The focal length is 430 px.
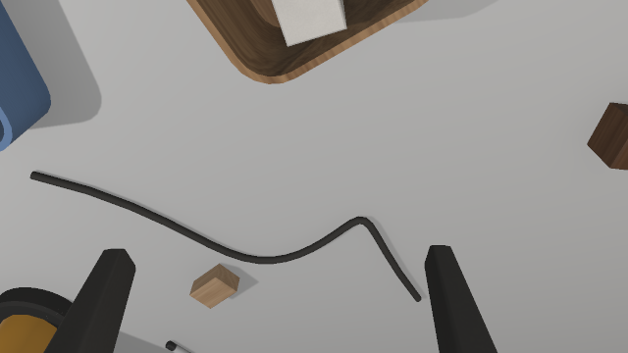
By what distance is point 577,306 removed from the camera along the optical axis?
0.426m

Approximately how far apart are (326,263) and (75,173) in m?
0.225

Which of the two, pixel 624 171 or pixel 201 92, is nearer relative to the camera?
pixel 201 92

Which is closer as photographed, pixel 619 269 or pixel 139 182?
pixel 139 182

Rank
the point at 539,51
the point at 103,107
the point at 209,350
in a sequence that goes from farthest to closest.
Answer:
1. the point at 209,350
2. the point at 103,107
3. the point at 539,51

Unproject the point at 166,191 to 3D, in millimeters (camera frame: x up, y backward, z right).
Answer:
(-12, -355, -121)

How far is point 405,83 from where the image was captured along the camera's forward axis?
29.7 centimetres

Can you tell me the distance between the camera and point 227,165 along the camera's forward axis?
33.9 cm

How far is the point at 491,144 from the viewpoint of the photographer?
323 millimetres

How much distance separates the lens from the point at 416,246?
38.4cm

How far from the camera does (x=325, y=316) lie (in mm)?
443

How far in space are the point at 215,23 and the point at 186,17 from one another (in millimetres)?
90

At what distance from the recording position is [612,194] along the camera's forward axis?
1.139ft

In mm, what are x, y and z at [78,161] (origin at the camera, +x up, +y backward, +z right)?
(12, -340, -185)

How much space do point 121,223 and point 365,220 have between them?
0.211 meters

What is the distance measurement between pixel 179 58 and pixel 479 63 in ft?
0.658

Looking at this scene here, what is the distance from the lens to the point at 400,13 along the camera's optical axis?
0.624 ft
